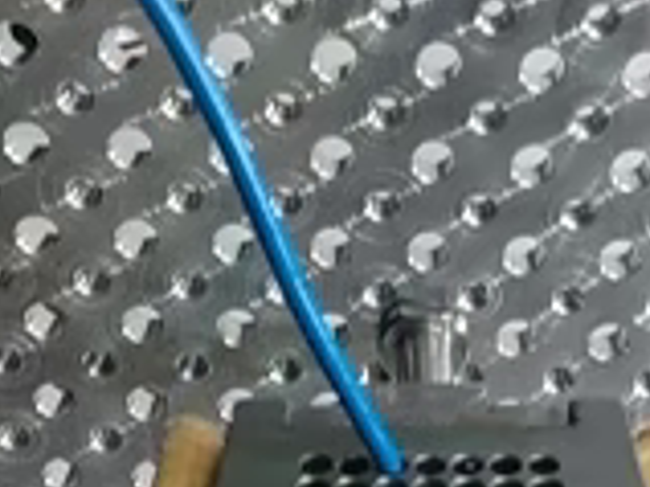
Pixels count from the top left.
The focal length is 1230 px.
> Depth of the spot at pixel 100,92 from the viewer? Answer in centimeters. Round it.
24 cm
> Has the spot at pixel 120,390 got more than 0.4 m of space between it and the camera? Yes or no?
no
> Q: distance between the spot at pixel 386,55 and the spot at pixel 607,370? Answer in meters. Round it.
0.08 m
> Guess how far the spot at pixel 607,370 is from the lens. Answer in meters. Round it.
0.26 m
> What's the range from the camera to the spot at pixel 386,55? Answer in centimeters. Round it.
23 cm
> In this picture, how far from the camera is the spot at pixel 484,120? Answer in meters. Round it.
0.24 m
